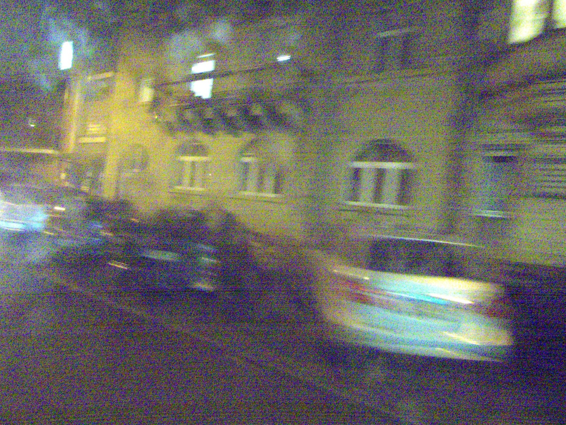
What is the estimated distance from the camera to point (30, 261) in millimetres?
7238

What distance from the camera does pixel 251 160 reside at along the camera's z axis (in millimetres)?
12252

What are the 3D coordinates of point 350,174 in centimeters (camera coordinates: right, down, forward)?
(205, -113, 1082)

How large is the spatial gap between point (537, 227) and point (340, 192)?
16.0 feet

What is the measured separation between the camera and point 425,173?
30.9 feet

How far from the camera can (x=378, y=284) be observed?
3451mm

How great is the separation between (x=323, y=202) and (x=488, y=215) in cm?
437

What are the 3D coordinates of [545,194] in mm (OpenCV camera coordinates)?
(6002, -388, 8148)

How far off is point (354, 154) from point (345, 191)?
111 cm

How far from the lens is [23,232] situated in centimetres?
859

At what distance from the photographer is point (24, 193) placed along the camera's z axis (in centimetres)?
873

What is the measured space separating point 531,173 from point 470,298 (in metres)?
6.38

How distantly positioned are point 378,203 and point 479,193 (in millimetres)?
2562

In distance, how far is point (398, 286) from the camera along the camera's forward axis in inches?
135

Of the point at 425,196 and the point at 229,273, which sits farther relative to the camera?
the point at 425,196

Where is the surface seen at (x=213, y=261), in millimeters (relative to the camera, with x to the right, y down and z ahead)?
(-1020, 696, 5112)

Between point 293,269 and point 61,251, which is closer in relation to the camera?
point 61,251

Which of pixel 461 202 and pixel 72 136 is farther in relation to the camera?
pixel 72 136

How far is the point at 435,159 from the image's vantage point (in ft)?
30.5

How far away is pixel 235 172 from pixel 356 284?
925cm

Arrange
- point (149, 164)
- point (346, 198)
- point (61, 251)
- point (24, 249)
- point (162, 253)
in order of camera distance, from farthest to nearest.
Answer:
point (149, 164) → point (346, 198) → point (24, 249) → point (61, 251) → point (162, 253)

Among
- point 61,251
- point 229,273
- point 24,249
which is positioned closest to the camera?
point 229,273

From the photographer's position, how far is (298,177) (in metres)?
10.9
